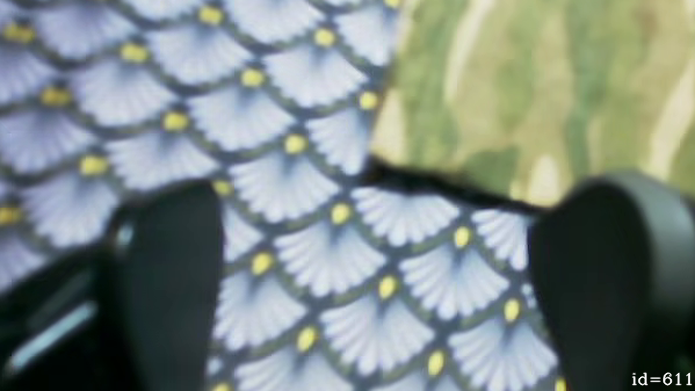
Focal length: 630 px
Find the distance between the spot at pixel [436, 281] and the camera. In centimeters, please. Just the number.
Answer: 19.0
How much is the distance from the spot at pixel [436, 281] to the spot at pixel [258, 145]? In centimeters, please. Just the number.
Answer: 7.1
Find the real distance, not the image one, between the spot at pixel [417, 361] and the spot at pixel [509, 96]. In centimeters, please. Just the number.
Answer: 9.3
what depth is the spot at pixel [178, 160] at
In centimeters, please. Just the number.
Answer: 20.4
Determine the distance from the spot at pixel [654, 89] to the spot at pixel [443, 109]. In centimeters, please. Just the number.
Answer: 7.4
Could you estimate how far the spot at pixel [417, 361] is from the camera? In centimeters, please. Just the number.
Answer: 18.0
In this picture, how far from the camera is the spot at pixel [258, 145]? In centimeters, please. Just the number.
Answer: 20.6
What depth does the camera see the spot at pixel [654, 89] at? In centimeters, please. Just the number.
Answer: 21.3
